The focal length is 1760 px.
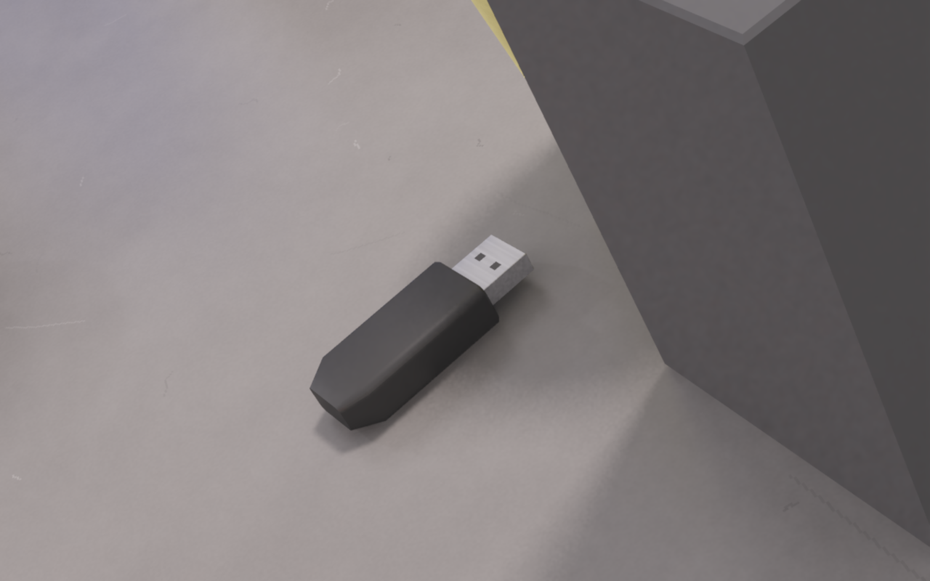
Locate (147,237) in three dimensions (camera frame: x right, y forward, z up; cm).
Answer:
(-7.5, 41.7, 1.2)

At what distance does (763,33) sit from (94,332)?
0.230 meters

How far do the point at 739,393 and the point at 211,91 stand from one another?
0.212 metres

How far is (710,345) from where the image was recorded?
28.5 cm

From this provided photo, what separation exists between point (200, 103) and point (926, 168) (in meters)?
0.263

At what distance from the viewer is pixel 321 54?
0.446m

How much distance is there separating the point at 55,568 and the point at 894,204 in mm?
190

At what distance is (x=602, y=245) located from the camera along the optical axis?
34.5cm

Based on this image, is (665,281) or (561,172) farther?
(561,172)

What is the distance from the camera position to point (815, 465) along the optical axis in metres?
0.280

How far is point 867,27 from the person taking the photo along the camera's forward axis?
21.1 centimetres

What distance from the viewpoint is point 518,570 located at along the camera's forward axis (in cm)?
29.3

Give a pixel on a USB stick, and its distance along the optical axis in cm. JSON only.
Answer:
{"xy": [417, 335], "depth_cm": 33.2}

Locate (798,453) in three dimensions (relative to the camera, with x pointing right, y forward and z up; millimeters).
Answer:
(54, 284, -26)

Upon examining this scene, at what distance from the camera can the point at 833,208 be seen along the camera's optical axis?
220mm

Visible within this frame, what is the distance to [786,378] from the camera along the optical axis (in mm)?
265

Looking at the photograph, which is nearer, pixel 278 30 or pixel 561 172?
pixel 561 172

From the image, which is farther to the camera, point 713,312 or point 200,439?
point 200,439
